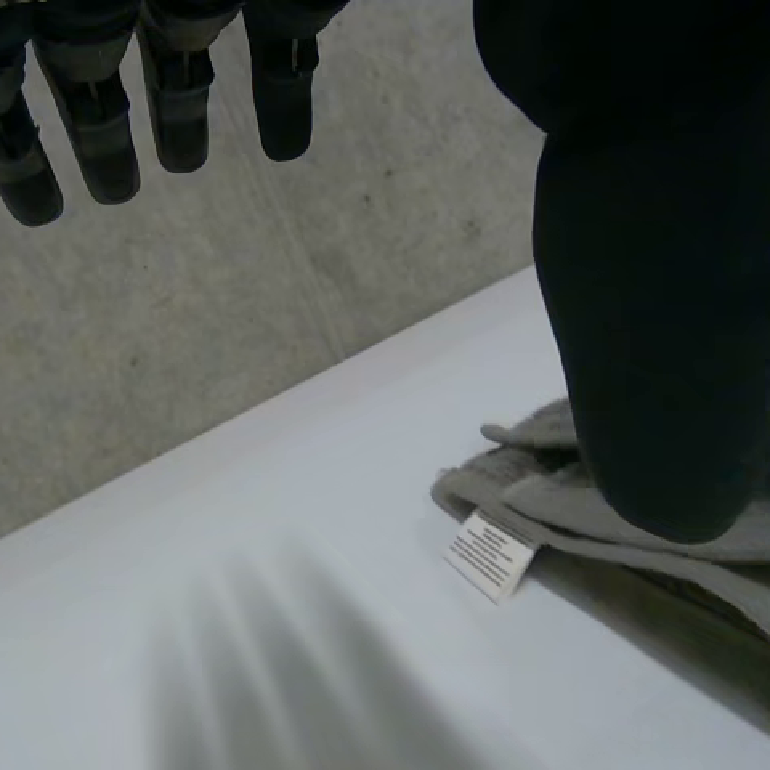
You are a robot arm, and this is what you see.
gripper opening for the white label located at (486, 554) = 1.0 inches
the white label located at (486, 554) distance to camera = 10.2 inches
